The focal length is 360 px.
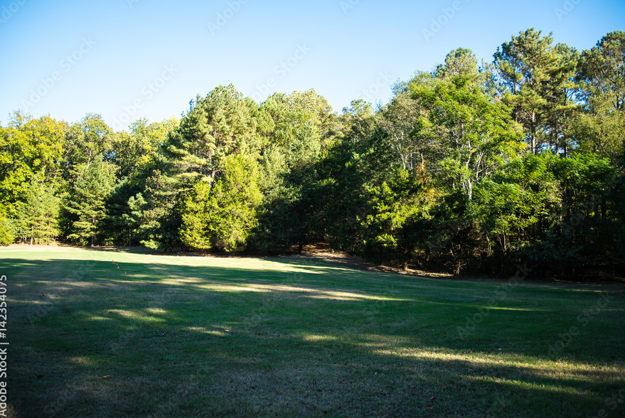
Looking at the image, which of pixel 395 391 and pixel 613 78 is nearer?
pixel 395 391

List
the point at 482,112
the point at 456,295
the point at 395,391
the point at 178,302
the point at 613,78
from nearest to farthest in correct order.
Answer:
the point at 395,391
the point at 178,302
the point at 456,295
the point at 482,112
the point at 613,78

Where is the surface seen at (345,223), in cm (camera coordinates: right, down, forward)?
(336, 144, 3592)

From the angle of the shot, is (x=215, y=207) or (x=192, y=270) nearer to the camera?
(x=192, y=270)

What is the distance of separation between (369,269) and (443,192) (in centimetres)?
858

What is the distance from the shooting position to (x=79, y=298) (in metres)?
10.7

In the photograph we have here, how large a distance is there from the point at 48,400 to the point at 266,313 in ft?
19.7

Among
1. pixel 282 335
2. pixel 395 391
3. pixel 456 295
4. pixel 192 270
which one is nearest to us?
pixel 395 391

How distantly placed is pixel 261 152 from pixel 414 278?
38736 mm

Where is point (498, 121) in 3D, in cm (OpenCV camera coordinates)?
(1322, -621, 2541)

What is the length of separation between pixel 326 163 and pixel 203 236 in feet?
53.3

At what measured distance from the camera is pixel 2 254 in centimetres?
2756

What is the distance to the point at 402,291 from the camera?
1607 cm

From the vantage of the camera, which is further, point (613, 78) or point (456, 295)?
point (613, 78)

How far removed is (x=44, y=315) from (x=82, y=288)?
4.29 meters

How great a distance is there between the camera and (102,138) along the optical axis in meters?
67.8

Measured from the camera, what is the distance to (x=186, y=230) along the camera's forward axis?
39945 mm

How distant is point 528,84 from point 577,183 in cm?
2364

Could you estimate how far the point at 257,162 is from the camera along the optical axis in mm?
43053

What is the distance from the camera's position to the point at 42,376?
5.15 meters

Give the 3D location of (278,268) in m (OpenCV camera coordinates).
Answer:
(-2.43, 4.26, 25.48)

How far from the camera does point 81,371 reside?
544cm

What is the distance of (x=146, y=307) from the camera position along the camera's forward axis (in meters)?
10.1
